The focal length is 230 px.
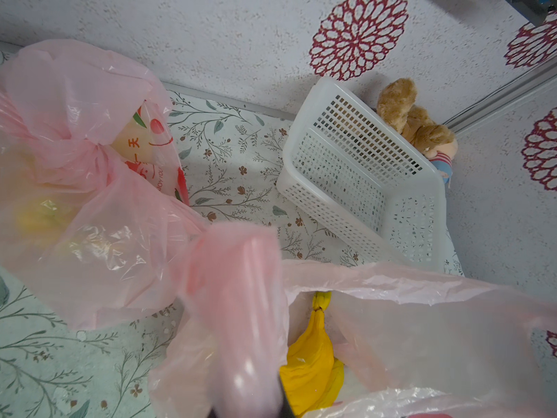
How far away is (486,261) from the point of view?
678 millimetres

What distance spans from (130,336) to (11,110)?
0.818 ft

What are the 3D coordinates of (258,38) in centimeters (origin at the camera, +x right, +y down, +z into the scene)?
(-3.6, -27.9, 40.4)

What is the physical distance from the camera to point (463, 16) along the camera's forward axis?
0.449 metres

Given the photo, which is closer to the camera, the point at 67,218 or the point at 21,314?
the point at 67,218

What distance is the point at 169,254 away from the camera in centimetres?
23.8

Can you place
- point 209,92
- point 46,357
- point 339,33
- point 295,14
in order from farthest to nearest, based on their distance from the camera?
1. point 209,92
2. point 339,33
3. point 295,14
4. point 46,357

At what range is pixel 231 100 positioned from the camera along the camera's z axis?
471 millimetres

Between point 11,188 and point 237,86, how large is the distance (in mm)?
400

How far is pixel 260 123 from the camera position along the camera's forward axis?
19.12 inches

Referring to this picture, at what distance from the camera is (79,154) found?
0.184m

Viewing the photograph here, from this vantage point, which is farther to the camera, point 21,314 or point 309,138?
point 309,138

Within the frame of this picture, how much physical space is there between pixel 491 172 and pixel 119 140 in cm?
85.5

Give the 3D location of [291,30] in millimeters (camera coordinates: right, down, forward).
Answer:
(21, -287, 403)

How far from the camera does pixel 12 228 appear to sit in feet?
0.624

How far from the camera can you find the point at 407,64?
1.702 feet

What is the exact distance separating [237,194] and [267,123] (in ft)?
0.581

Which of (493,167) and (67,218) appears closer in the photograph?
(67,218)

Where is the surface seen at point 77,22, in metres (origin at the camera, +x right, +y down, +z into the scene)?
(-0.304, -0.266, 0.321)

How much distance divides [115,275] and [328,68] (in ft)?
1.644

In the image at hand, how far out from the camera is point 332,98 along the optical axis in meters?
0.491

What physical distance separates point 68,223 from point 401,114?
0.556 m

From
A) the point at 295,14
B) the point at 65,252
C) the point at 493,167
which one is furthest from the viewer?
the point at 493,167
